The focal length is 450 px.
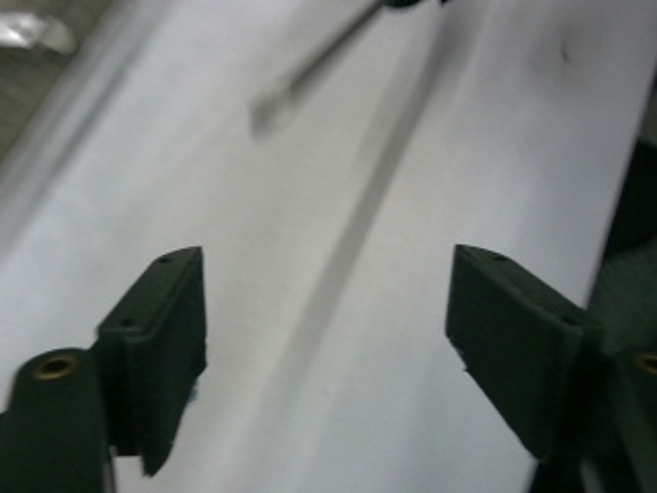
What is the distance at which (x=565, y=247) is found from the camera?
0.696 ft

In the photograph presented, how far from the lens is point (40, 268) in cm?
17.9

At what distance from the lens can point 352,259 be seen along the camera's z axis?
0.197 m

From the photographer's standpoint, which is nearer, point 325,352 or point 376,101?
point 325,352

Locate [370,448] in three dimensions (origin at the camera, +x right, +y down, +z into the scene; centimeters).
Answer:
(1.6, 8.1, 17.9)

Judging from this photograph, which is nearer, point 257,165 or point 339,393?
point 339,393

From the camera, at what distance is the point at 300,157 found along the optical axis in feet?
0.680

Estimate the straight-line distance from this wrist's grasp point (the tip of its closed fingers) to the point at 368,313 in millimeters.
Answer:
83

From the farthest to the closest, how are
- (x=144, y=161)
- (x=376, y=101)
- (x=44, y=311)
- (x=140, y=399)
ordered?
(x=376, y=101)
(x=144, y=161)
(x=44, y=311)
(x=140, y=399)

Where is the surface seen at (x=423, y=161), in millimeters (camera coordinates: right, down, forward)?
(44, -40, 215)

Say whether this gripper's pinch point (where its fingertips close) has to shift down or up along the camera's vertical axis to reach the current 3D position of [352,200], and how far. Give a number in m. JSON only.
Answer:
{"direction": "up", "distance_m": 0.029}

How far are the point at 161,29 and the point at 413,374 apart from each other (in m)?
0.203

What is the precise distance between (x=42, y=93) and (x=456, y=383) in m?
0.220

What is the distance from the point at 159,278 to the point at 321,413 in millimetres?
118

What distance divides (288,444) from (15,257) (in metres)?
0.139

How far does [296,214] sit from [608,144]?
0.159m

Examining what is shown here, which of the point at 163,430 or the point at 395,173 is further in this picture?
the point at 395,173

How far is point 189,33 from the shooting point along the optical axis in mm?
217

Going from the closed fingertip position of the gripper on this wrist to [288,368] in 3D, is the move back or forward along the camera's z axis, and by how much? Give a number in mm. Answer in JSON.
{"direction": "forward", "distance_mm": 69}

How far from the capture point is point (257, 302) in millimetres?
188

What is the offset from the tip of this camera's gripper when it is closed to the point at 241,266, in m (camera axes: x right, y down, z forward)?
(-0.038, 0.001, 0.077)

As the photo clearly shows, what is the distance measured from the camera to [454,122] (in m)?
0.222

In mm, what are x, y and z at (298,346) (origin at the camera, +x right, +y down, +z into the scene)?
(-13, 41, 185)

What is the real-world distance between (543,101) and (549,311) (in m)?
0.191

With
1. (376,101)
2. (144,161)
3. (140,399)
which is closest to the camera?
(140,399)

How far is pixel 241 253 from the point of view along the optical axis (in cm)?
19.2

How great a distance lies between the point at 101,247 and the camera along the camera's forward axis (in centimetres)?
18.5
